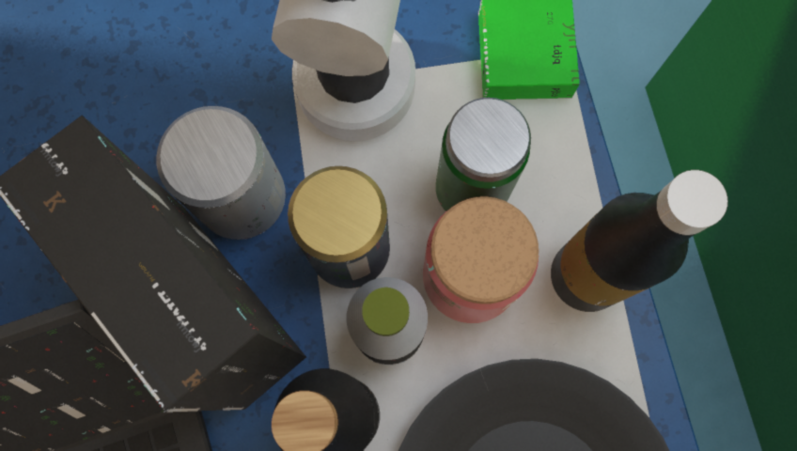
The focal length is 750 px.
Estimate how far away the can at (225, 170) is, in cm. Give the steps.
Physical span ≈ 7.1 cm
Edge pixels: (187, 209), (260, 136)
Span in the image = sqrt((260 - 187)^2 + (209 - 136)^2) = 103 px
Distance = focal length * physical span / span in the image = 750 * 7.1 / 103 = 51.7 cm
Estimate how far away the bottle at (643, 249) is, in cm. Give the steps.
Physical span ≈ 5.8 cm
Edge pixels: (617, 196), (660, 282)
Span in the image = sqrt((660 - 617)^2 + (282 - 196)^2) = 96 px
Distance = focal length * physical span / span in the image = 750 * 5.8 / 96 = 45.3 cm
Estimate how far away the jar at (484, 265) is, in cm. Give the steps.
Physical span ≈ 7.4 cm
Edge pixels: (438, 219), (517, 298)
Span in the image = sqrt((517 - 438)^2 + (298 - 219)^2) = 112 px
Distance = focal length * physical span / span in the image = 750 * 7.4 / 112 = 49.6 cm
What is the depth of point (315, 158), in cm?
62.9
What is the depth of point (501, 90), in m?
0.621
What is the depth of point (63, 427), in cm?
52.8
